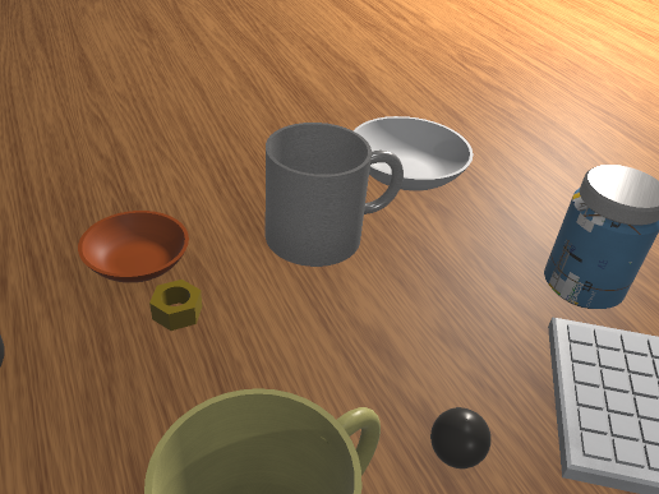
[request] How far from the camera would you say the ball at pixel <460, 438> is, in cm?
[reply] About 35.2 centimetres.
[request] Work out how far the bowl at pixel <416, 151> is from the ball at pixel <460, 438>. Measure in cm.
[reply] About 36.6 centimetres.
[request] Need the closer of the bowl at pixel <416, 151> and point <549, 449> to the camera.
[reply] Closer: point <549, 449>
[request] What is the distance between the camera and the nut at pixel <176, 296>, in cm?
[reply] Looks like 46.1 centimetres.
